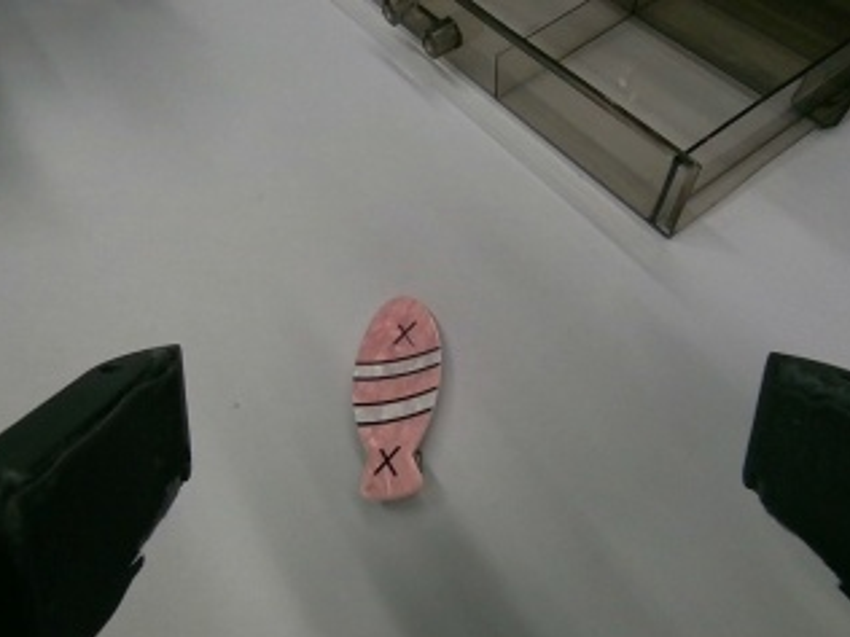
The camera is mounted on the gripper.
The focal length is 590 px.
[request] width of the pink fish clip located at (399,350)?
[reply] About 2.1 cm.
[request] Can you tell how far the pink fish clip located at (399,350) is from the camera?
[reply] About 15.7 cm.
